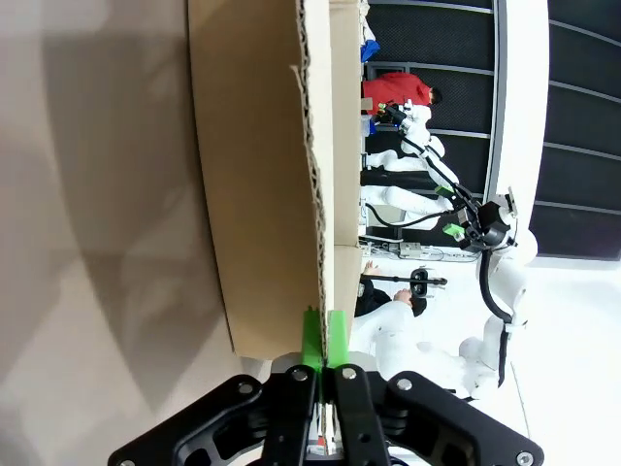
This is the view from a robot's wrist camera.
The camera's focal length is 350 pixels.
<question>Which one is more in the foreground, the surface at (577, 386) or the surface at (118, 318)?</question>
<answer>The surface at (118, 318).</answer>
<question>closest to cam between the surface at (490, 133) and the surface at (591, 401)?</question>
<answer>The surface at (591, 401).</answer>
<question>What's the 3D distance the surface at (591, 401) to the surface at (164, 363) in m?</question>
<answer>3.91 metres.</answer>
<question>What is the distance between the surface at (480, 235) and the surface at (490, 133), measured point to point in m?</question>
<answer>4.27 metres.</answer>
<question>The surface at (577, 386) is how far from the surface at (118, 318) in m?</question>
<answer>3.98 metres.</answer>
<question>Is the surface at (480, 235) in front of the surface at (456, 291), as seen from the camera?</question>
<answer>Yes.</answer>
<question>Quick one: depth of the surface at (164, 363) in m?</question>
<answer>0.20 metres.</answer>
